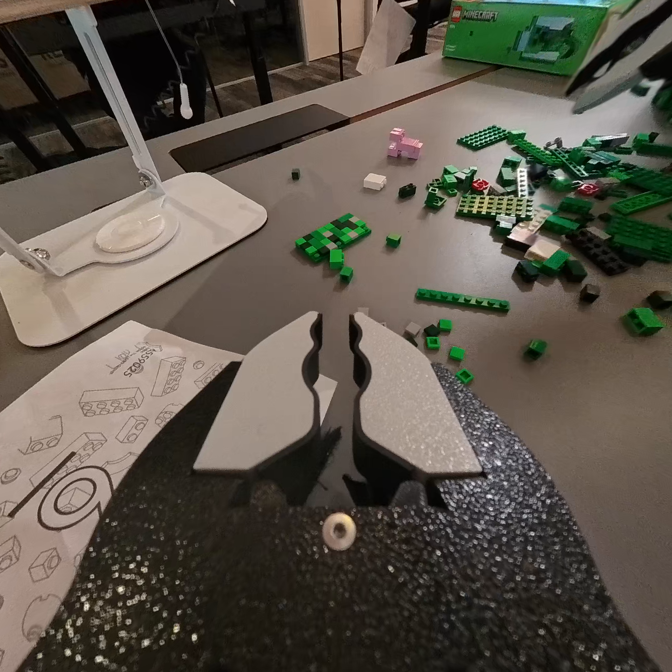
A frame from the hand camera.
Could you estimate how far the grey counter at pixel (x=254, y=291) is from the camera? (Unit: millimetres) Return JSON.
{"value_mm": 229}
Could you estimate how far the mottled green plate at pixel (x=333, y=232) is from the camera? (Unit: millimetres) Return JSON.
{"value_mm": 258}
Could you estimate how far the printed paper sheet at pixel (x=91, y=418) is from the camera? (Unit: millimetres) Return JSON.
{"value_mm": 159}
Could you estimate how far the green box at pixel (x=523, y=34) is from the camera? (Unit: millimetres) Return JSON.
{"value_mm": 477}
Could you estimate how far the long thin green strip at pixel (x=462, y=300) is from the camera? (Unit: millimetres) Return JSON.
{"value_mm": 205}
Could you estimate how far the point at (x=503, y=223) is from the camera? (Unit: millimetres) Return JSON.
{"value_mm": 247}
